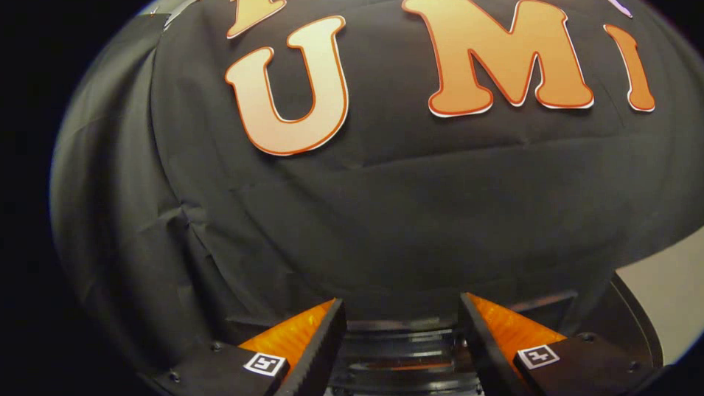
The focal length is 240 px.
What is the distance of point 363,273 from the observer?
1.683 ft

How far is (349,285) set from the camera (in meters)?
0.538

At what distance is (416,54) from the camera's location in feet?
1.035

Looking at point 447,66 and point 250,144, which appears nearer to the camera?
point 447,66

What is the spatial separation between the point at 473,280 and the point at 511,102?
1.410 feet

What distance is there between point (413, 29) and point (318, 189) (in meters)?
0.384

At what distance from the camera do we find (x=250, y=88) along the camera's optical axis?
41.4 cm

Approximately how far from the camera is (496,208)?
378 mm

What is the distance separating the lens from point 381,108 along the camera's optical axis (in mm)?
368

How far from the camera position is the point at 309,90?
1.276ft

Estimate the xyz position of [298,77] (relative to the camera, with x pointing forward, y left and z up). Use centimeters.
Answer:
(38.4, 11.3, 25.6)

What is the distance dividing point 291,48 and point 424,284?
25.13 inches

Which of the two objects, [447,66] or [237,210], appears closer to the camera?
[447,66]

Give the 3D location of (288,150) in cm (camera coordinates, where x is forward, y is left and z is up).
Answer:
(44.4, 12.6, 10.3)

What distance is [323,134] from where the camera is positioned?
41.2 centimetres

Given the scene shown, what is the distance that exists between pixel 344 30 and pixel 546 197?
20.82 inches
